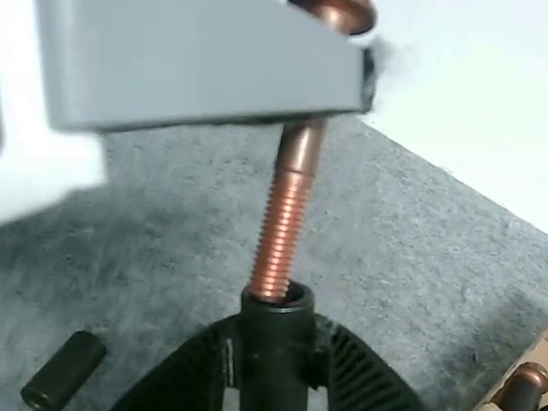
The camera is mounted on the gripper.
With left and right reversed by mistake, which of the spare sleeve at (63, 371) or the black sleeve at (273, 373) would be picked as 'the one on the right'?
=> The spare sleeve.
If the spare sleeve at (63, 371) were nudged slightly leftward in the image, would it get farther sideways from the black sleeve at (273, 373)?
=> Yes.
